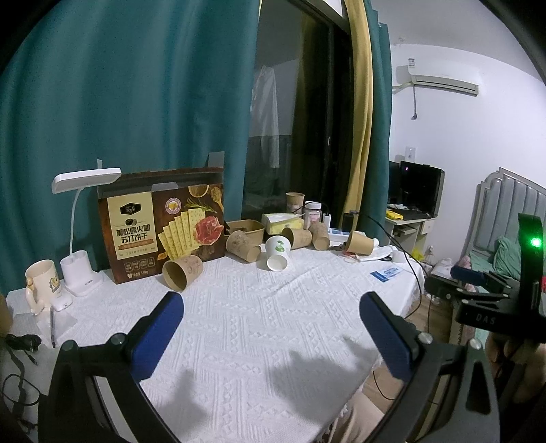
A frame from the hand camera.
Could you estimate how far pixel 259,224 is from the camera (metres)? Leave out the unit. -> 0.736
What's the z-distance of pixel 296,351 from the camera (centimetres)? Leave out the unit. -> 30.4
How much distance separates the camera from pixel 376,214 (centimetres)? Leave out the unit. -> 114.5
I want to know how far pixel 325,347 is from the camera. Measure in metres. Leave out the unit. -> 0.313
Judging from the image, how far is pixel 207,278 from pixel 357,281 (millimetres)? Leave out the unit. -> 386
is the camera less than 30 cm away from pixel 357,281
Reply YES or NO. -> NO
